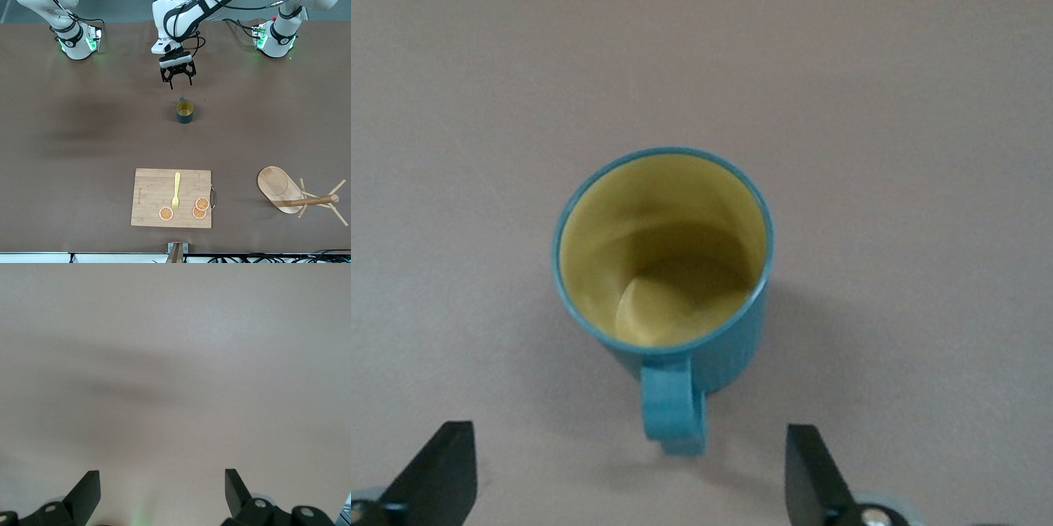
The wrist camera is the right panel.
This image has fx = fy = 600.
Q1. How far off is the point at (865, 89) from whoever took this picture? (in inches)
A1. 14.0 inches

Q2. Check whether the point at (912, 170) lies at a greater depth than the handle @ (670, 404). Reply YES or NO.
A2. YES

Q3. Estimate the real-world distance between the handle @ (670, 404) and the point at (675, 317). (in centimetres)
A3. 9.9 centimetres

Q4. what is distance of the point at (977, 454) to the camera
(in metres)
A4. 0.273 metres

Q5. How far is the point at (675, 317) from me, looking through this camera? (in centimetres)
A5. 30.6 centimetres

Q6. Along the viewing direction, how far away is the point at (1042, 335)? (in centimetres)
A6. 29.1 centimetres

